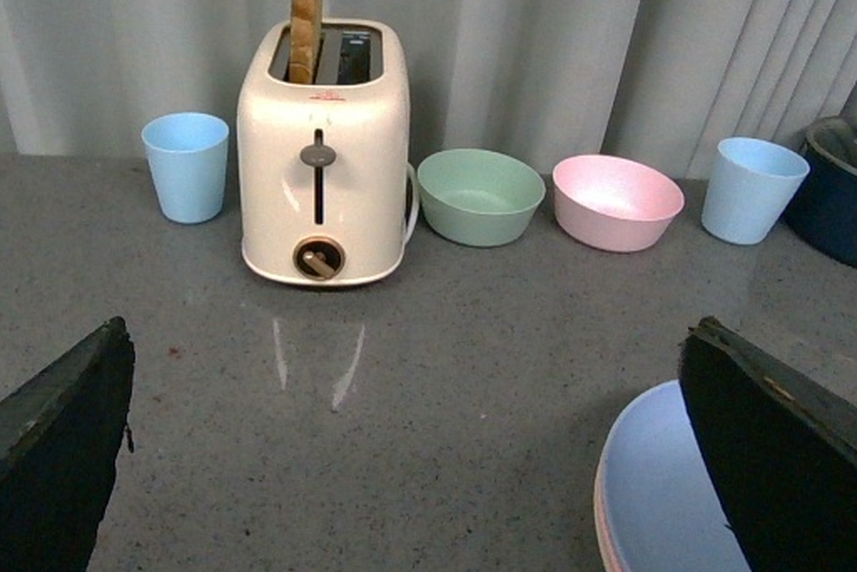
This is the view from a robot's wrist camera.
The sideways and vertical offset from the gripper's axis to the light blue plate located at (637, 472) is 0.162 m right and 0.259 m down.
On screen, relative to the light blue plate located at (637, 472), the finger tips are higher.
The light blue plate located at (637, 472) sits 0.354 m from the gripper's fingertips.
